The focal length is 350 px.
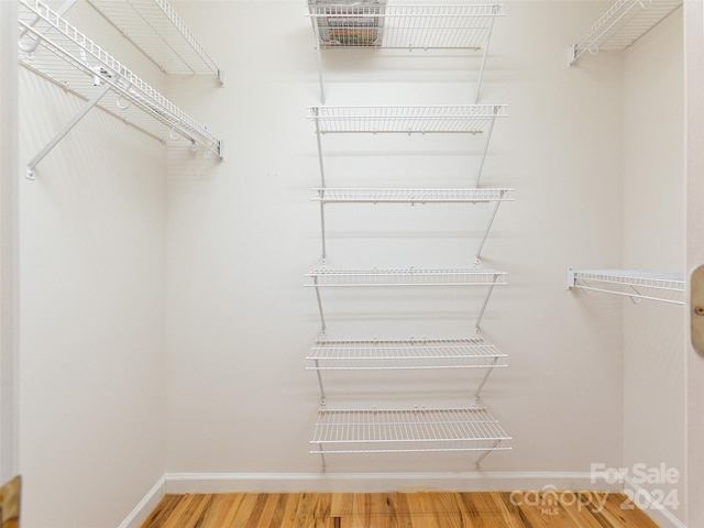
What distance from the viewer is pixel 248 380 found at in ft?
5.70

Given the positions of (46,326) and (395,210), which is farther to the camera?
(395,210)

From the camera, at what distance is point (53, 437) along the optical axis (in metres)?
1.08

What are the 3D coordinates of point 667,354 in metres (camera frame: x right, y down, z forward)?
(1.34, 0.39, 1.50)

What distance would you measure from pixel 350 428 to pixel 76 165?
153cm

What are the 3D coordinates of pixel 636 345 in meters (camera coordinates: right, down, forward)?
(1.34, 0.39, 1.66)

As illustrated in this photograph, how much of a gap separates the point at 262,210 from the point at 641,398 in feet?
6.55

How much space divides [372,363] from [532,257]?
95cm

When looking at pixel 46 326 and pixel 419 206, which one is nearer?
pixel 46 326

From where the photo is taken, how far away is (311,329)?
1.74 meters

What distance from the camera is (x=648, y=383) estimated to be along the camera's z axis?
1592 mm

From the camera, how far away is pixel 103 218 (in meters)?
1.31

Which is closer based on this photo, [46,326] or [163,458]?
[46,326]

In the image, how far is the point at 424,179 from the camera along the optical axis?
67.9 inches

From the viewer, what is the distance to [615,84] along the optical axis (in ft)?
5.65

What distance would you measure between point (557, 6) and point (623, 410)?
6.59ft

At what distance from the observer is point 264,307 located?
1741 millimetres

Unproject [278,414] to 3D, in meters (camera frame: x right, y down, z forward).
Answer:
(-0.36, 0.74, 1.74)

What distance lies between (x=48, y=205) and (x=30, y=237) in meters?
0.12

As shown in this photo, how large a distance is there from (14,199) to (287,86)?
158 centimetres

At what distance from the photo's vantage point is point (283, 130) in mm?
1729
